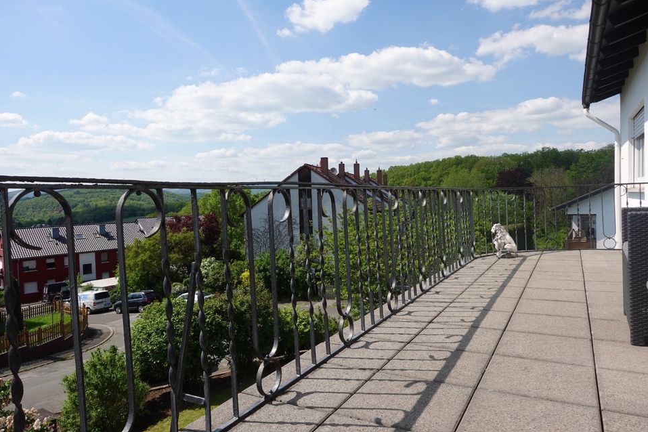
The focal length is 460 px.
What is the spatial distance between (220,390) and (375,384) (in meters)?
9.81

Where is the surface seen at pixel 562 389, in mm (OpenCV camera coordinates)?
(1135, 824, 2175)

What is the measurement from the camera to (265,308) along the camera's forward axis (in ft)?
39.5

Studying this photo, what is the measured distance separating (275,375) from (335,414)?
1.61ft

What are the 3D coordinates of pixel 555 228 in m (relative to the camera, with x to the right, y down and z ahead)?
(3.63, 0.20, 7.17)

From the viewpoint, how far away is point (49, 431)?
6.76 meters

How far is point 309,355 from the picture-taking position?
2.79 metres

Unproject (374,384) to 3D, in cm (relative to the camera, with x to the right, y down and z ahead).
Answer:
(26, 85, 230)

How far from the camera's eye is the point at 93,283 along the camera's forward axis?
1520 inches

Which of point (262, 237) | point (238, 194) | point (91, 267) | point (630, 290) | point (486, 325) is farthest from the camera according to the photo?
point (91, 267)

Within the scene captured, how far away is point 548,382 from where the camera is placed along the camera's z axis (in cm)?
225

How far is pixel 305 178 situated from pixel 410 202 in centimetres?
2786

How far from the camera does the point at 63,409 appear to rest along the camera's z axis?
8.94 metres

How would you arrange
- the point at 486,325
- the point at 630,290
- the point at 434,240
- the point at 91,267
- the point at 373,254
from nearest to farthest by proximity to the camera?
the point at 630,290, the point at 486,325, the point at 434,240, the point at 373,254, the point at 91,267

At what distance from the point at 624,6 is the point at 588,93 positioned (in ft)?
14.6

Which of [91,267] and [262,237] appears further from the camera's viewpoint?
[91,267]

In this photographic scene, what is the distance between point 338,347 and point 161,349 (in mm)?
9757

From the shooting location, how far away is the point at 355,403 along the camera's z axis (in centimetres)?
209

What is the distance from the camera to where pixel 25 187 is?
1.20 meters

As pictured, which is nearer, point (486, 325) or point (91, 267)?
point (486, 325)

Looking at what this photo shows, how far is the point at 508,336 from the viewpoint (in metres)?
2.97

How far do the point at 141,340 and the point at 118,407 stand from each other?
2.00 metres

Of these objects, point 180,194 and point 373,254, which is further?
point 373,254
